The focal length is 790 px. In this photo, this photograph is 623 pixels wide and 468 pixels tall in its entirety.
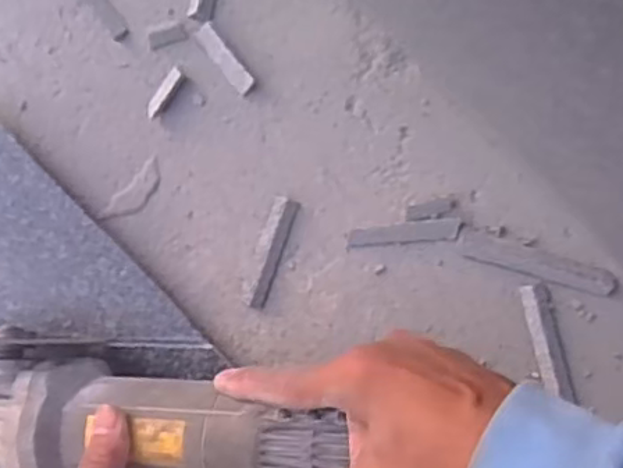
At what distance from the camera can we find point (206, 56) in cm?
50.9

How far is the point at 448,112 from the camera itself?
0.490 m

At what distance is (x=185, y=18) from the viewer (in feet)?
1.671

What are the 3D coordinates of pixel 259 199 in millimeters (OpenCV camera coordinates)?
(-33, -22, 503)

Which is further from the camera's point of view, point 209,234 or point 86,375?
point 209,234

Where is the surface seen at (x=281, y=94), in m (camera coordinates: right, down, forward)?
(-0.019, -0.090, 0.504)

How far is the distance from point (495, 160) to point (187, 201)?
0.648 ft

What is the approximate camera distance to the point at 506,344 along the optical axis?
486mm

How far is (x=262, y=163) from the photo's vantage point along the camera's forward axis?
50.3 centimetres

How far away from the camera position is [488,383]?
35.0 centimetres

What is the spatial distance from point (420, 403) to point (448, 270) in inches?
6.61

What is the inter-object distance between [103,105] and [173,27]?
68mm

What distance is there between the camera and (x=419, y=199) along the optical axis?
48.9 cm

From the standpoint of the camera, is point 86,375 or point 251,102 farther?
point 251,102

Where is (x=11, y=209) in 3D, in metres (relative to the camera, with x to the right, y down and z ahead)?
(-0.188, -0.015, 0.497)

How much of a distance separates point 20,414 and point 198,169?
184mm

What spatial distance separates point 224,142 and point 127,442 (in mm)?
201

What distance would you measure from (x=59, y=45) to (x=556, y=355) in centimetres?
37.4

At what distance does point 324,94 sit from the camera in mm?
501

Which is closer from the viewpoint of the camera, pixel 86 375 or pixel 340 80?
pixel 86 375

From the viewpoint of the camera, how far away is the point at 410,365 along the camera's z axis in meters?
0.348
